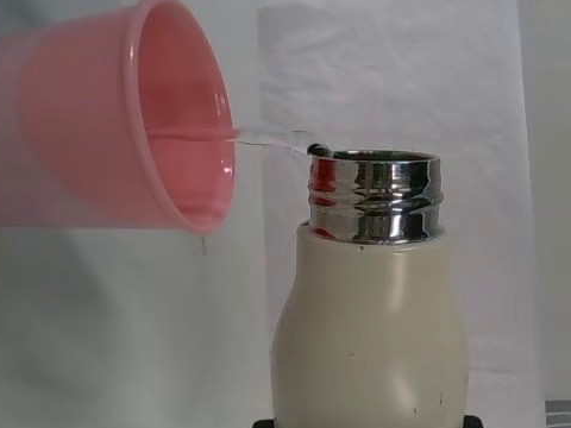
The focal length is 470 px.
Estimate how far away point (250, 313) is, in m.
0.45
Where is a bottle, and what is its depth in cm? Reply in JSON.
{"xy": [370, 366], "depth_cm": 13.5}
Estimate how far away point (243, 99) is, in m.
0.46
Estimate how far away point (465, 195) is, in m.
0.56
